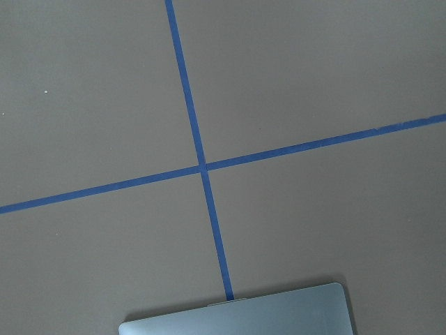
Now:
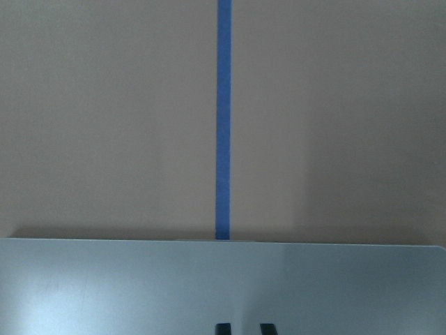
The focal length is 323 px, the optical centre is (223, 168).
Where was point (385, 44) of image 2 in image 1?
[342, 160]
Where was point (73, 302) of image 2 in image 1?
out of view
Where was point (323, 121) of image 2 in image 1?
[313, 212]
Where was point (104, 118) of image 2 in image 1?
[182, 235]
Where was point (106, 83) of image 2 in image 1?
[179, 214]
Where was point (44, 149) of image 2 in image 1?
[150, 260]
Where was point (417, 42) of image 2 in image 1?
[361, 155]
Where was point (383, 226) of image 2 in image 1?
[358, 266]
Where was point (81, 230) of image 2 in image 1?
[183, 303]
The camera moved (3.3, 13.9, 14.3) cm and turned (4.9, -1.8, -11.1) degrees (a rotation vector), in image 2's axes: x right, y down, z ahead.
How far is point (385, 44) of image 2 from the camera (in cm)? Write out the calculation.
In image 1: (342, 160)
Lens distortion: small
Without the rotation = (342, 160) rotated by (-4.9, 1.8, 11.1) degrees = (351, 212)
Disparity in y = 212 − 44 = 168 px
Pixels from centre = 212 − 168 = 44 px
Depth = (focal length × move down − pixels from centre × move ahead) / disparity = (323 × 13.9 − 44 × 14.3) / 168 = (4489.7 − 629.2) / 168 = 3860.5 / 168 = 23.0 cm
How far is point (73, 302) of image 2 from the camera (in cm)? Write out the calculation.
In image 1: out of view, so can't triangulate
Depth ≈ 22.1 cm
